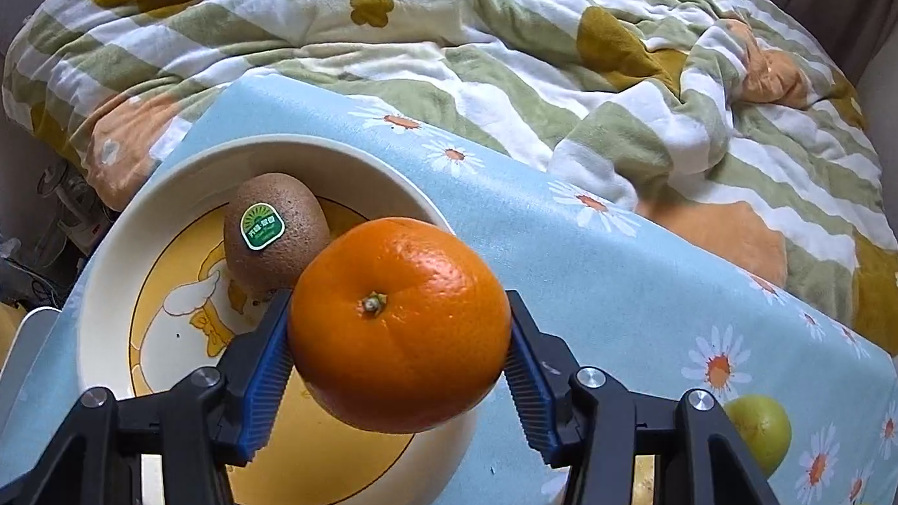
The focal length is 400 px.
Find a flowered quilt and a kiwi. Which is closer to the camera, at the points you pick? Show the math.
Flowered quilt: pixel (510, 17), depth ≈ 50.5 cm
Kiwi: pixel (265, 269), depth ≈ 15.8 cm
Depths: 15.8 < 50.5
Answer: kiwi
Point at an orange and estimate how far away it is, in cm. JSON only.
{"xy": [399, 316], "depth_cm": 8.4}
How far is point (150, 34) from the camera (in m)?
0.551
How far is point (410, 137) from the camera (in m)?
0.238
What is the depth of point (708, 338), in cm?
15.6
